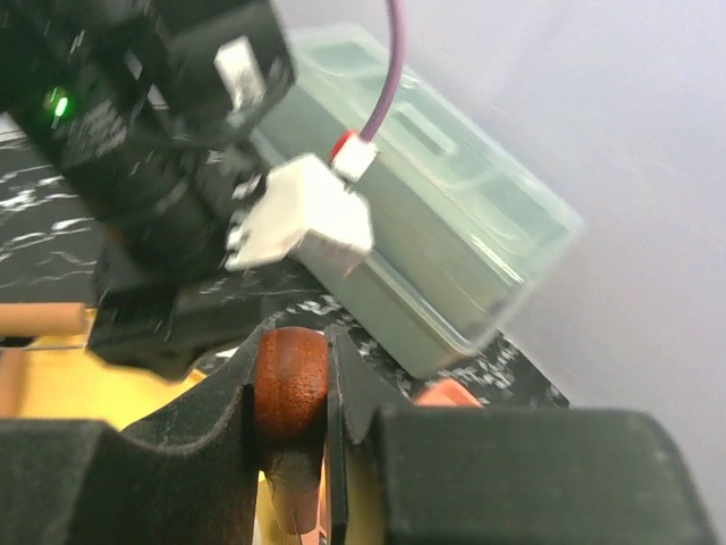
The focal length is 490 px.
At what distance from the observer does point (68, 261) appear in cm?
51.2

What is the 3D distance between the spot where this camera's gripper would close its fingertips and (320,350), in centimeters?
4.6

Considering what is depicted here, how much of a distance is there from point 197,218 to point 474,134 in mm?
434

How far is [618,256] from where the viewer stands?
60.3cm

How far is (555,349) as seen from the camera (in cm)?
70.1

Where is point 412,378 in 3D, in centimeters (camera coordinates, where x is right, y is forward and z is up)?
(5.9, 60.9, -13.0)

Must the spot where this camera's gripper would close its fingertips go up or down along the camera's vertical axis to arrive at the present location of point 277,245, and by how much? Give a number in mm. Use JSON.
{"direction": "up", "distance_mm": 33}

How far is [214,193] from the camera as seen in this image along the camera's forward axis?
24.8 cm

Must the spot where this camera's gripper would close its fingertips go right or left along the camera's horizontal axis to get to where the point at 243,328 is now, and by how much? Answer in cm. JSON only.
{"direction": "left", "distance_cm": 4.3}

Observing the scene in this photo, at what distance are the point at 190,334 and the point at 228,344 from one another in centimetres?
2.1

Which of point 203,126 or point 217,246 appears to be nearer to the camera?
point 203,126

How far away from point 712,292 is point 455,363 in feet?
0.960

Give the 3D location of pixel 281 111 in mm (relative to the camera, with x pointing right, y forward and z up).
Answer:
(-96, 575, 189)

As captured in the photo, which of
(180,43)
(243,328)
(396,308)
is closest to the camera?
(180,43)

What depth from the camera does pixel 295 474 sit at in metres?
0.104

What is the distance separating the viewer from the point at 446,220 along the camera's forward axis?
499 millimetres

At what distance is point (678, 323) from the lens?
1.936 feet

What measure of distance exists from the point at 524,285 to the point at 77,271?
0.465 metres

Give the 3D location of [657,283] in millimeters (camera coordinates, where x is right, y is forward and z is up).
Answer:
(338, 589, -13)

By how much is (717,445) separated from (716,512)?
10.1cm

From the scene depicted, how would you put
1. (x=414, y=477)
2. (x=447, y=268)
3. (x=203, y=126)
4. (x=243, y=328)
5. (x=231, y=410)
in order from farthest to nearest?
(x=447, y=268)
(x=243, y=328)
(x=203, y=126)
(x=231, y=410)
(x=414, y=477)

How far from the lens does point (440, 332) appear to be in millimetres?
525

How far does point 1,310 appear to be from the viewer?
415 millimetres

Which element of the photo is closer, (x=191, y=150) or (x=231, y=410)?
(x=231, y=410)

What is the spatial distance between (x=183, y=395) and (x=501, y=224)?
0.456 m

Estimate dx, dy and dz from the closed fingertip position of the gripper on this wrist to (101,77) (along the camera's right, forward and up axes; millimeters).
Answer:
(-77, 25, 91)

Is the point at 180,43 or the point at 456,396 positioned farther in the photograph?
the point at 456,396
